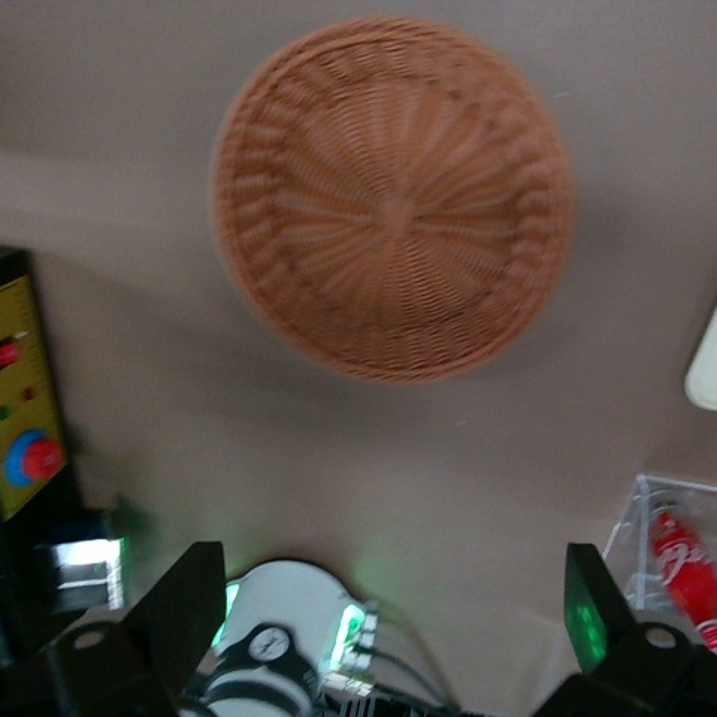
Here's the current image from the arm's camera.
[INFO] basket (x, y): <396, 196>
